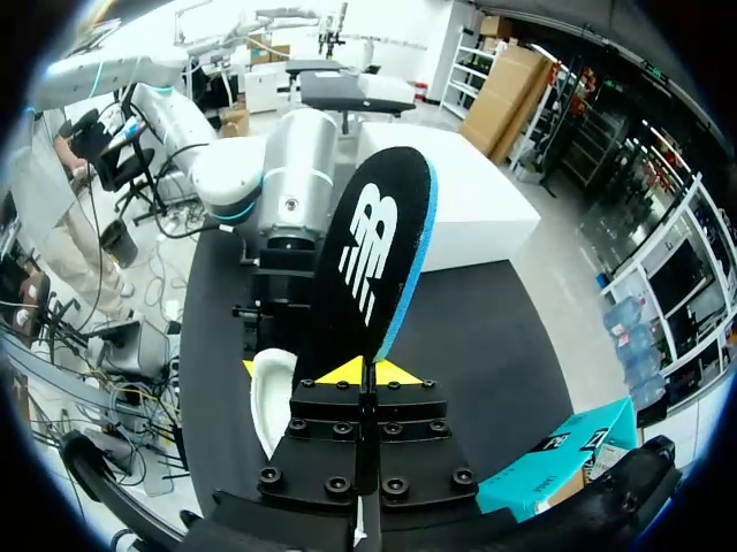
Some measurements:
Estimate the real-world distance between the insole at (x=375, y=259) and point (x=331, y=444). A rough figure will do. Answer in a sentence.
A straight line from the insole at (x=375, y=259) to point (x=331, y=444) would be 82 mm long.

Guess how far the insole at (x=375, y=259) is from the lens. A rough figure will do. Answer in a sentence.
Measured from the camera, the insole at (x=375, y=259) is 116 mm away.

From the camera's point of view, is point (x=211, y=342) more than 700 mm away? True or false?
false

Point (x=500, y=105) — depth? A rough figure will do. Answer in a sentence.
As far as I can tell, point (x=500, y=105) is 2247 mm from the camera.

